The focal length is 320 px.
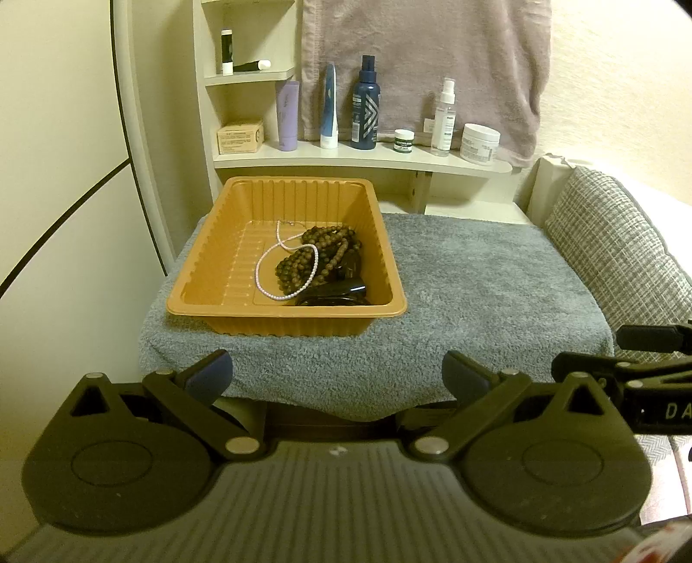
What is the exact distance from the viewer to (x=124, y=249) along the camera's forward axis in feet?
1.593

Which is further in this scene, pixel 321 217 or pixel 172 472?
pixel 321 217

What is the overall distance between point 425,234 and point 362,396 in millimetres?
278

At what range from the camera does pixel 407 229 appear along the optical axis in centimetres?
50.8

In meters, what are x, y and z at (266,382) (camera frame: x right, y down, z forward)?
(-0.083, 0.121, 0.353)

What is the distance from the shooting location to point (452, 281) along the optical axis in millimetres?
421

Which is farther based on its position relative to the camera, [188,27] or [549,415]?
[188,27]

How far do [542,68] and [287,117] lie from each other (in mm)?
459

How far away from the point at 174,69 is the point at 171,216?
0.303 m

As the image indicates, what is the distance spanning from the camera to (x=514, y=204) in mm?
615

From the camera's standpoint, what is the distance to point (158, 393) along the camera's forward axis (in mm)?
74

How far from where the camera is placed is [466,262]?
1.484ft

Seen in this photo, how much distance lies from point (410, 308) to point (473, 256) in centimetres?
15.9

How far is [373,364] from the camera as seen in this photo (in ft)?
1.116

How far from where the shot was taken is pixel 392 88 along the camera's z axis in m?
0.454

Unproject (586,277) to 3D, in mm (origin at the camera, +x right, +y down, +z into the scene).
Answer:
(402, 1, 409)

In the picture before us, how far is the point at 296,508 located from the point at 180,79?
61.4 cm

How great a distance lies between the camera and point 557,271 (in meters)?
0.437

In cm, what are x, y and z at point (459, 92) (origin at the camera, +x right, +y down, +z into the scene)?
(20.5, -31.1, 45.2)

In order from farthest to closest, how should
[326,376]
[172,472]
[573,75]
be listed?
[573,75]
[326,376]
[172,472]

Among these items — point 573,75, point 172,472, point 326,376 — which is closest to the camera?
point 172,472

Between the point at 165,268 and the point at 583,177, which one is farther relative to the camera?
the point at 165,268

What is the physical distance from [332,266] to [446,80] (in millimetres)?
351
